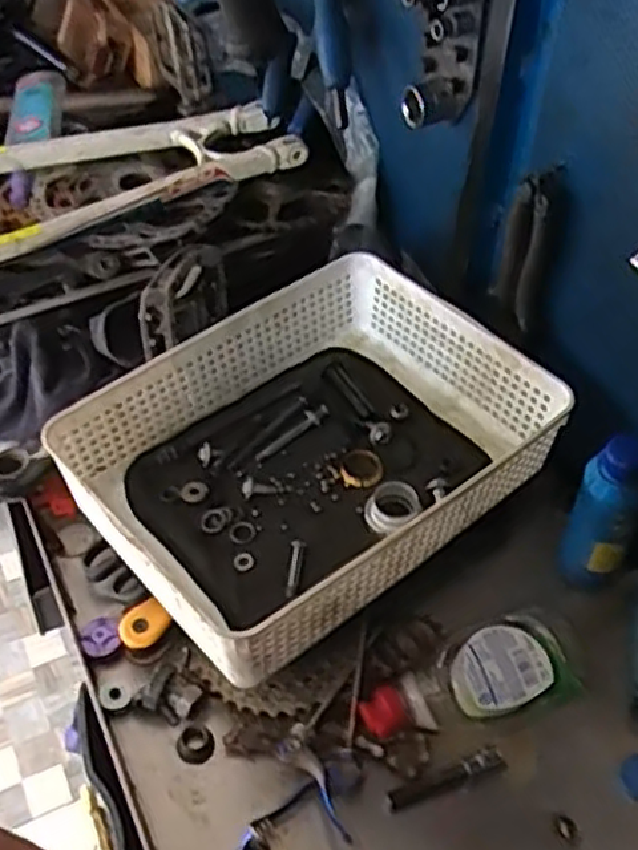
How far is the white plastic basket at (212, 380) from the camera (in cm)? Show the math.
Edge pixels: (129, 570), (471, 318)
Actual size: about 33.2 cm
Apparent size = sqrt((471 - 129)^2 + (570 - 318)^2) = 425 px
Focal length: about 870 px
Depth = focal length * actual size / apparent size = 870 * 33.2 / 425 = 68.0 cm
